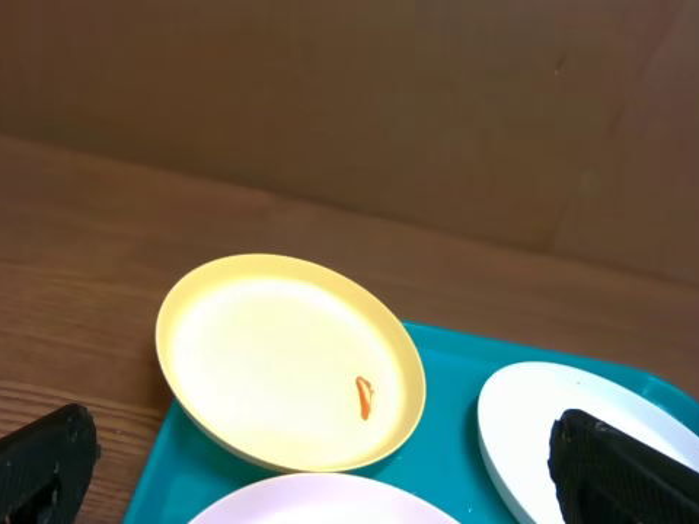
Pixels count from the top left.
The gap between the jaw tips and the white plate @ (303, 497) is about 17.0 centimetres.
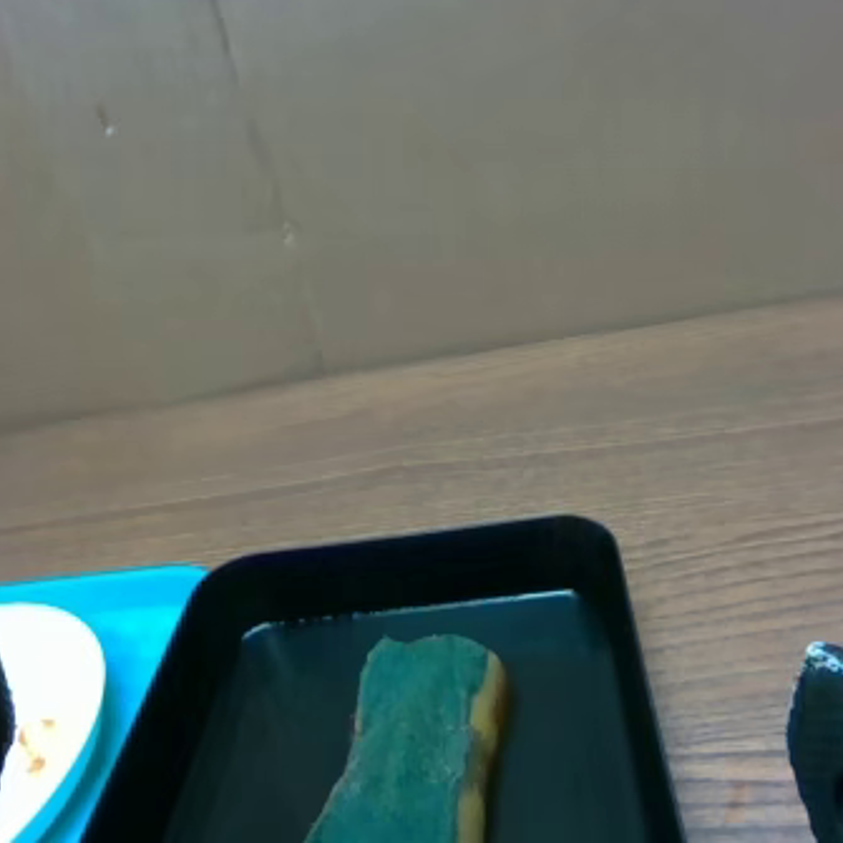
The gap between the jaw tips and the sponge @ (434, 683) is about 21.7 centimetres.
